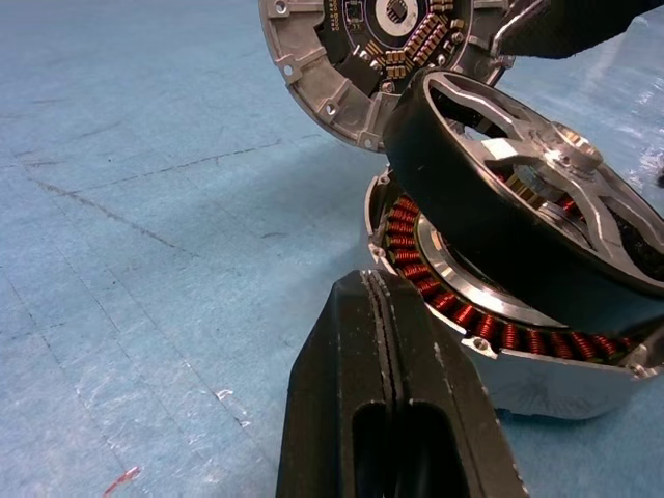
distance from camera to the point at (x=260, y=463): 10 centimetres
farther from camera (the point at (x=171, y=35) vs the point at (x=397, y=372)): The point at (x=171, y=35)
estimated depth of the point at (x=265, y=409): 11 centimetres
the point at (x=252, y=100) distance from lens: 23 centimetres
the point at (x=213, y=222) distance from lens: 16 centimetres
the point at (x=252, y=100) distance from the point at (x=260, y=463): 19 centimetres
